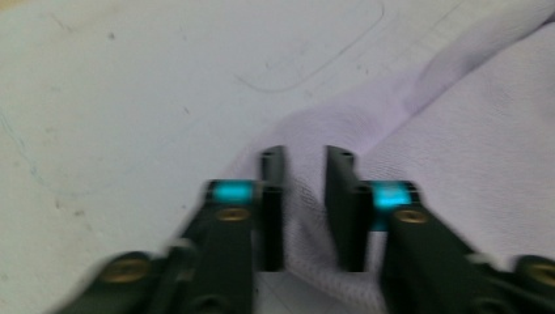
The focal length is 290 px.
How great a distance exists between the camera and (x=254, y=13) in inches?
9.14

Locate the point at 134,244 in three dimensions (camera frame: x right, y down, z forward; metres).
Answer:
(-0.074, 0.045, 0.146)

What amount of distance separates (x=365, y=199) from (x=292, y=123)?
102 millimetres

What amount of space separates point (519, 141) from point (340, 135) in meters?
0.103

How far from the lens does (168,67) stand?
205mm

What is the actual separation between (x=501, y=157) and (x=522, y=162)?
0.010m

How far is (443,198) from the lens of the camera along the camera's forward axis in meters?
0.143

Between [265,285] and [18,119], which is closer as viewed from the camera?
[265,285]

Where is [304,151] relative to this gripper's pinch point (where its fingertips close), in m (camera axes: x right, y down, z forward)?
(0.006, -0.011, 0.049)

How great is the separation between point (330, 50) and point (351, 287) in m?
0.167

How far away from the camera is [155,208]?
0.508 feet

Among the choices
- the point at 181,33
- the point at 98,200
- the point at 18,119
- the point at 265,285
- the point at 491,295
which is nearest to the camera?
the point at 491,295

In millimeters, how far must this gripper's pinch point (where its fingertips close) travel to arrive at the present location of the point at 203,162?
76

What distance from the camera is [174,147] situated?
0.173 meters

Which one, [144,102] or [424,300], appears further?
[144,102]

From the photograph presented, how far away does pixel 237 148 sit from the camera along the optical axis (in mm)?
172

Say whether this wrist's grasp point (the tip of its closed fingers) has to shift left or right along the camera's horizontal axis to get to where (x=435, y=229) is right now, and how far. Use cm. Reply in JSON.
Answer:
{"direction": "right", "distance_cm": 2.7}

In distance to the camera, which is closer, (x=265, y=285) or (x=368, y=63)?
(x=265, y=285)

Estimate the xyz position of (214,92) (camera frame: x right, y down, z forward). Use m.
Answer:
(-0.043, -0.044, 0.193)

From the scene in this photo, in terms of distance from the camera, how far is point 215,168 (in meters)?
0.166

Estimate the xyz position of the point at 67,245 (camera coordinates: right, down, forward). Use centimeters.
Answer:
(-10.9, 4.6, 14.6)

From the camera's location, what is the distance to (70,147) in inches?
6.85

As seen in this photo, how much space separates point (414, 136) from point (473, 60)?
8.3cm

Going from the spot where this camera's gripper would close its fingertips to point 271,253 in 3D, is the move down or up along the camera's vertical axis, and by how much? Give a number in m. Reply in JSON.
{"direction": "down", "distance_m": 0.021}

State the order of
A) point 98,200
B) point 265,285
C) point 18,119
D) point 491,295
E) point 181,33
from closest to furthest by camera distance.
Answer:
1. point 491,295
2. point 265,285
3. point 98,200
4. point 18,119
5. point 181,33

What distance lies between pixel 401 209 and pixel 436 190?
0.289 ft

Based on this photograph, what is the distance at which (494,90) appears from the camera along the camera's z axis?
180 mm
